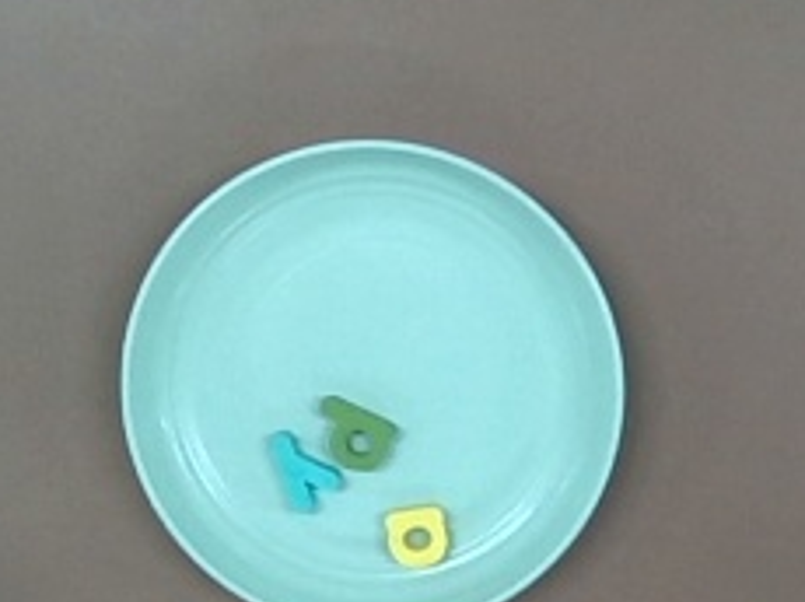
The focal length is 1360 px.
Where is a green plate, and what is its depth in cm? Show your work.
Position in the image: (383, 274)
Endpoints: (124, 388), (621, 388)
Size in the image = 621 - 124 = 497 px
Physical size ≈ 19.7 cm
Depth = focal length * physical size / size in the image = 1360 * 19.7 / 497 = 53.9 cm
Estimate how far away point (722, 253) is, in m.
0.545
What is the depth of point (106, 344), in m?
0.556
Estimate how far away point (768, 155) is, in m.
0.538
